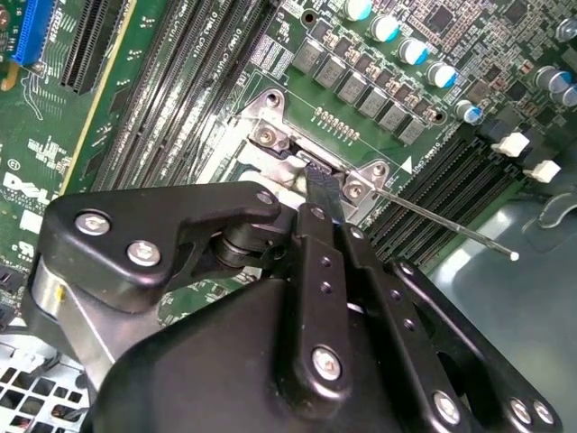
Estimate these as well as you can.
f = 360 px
Is pixel [393, 72] in excess of 30 cm from the lens? Yes or no? No.
which is nearer, pixel [506, 104] or pixel [425, 230] pixel [506, 104]
Say how far pixel [527, 215] is from pixel [425, 230]. Give it in centimetres. No need to be exact. 4
Which is further into the scene, pixel [297, 63] or pixel [527, 215]? pixel [527, 215]
How far is it from pixel [297, 63] over to pixel [445, 187], in centimetres? No need to be exact. 9
What's the depth of pixel [445, 187] in this frame, in centimetres? No need to be exact. 16
